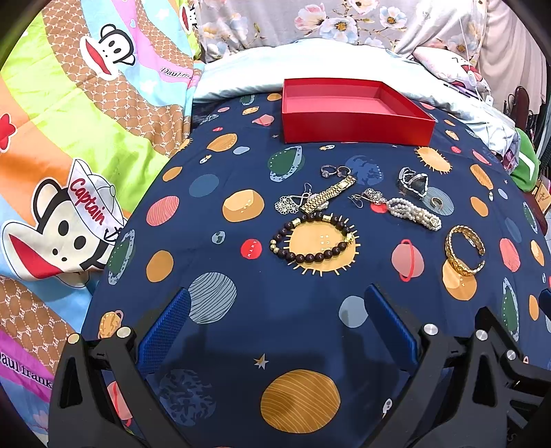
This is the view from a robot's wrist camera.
* **the spot at pixel (x=316, y=400) compared to the spot at pixel (x=358, y=264), nearer:** the spot at pixel (x=316, y=400)
* **the spot at pixel (x=406, y=363) z-depth:** 5.7cm
* **depth diff the spot at pixel (x=264, y=197) - the spot at pixel (x=370, y=379):** 12.3cm
* **lens-to-spot at pixel (x=371, y=313) distance:** 10.0cm
* **lens-to-spot at pixel (x=196, y=248) distance:** 19.7cm
* **spatial distance the spot at pixel (x=316, y=400) to the spot at pixel (x=358, y=264):** 11.6cm
* **Distance (the spot at pixel (x=371, y=313), the spot at pixel (x=196, y=248)):** 16.4cm
